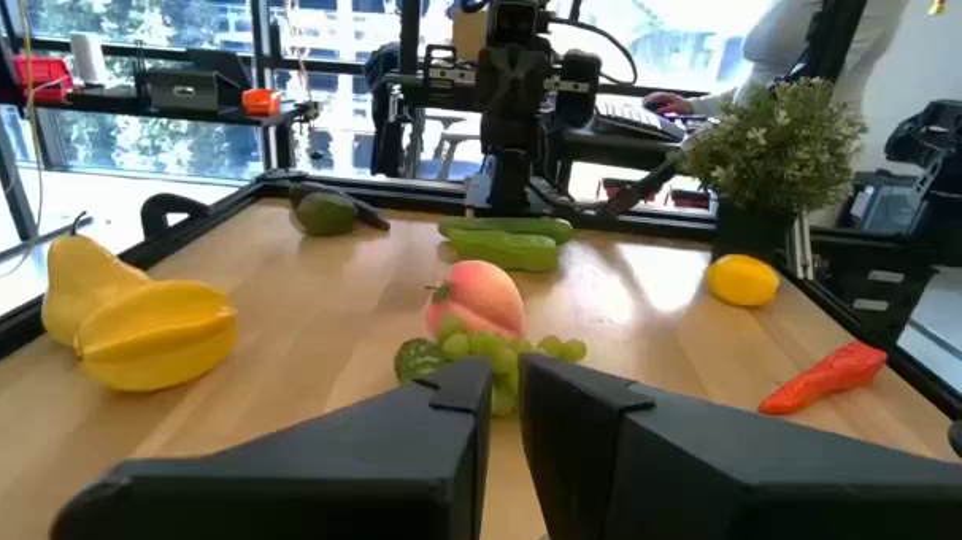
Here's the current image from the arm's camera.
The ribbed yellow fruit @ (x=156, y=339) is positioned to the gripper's left.
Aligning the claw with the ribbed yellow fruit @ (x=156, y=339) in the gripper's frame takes 8.4 inches to the left and 3.7 inches down.
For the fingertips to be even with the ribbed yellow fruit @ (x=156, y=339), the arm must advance 8.4 inches.
